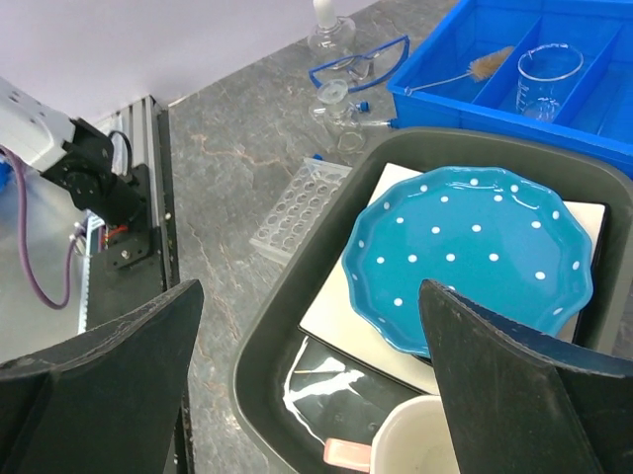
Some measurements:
**How distant is the small brush from the gripper fingertips? A rough figure will do.**
44 cm

**For alignment with the blue divided bin @ (591, 123), would you move the gripper left or right?**
Right

**If we only count the gripper's forward direction, how far is the blue divided bin @ (591, 123) from the fingertips? A rough figure will do.**
28 cm

